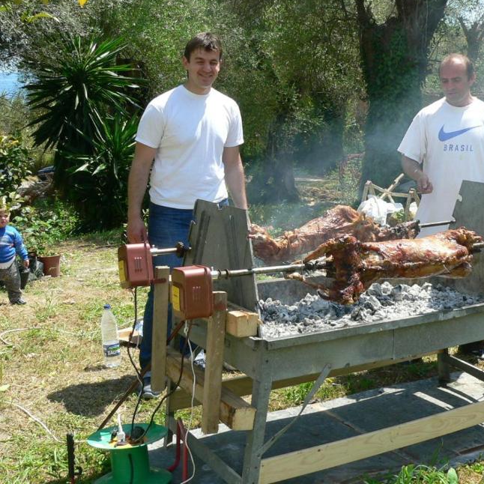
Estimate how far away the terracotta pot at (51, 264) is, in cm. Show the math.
Endpoints: (55, 254), (55, 277)
True size ≈ 27.0 cm
Size in pixels = 277 − 254 = 23 px
Focal length ≈ 660 px
Depth = focal length × true size / size in pixels = 660 × 27.0 / 23 = 774.8 cm
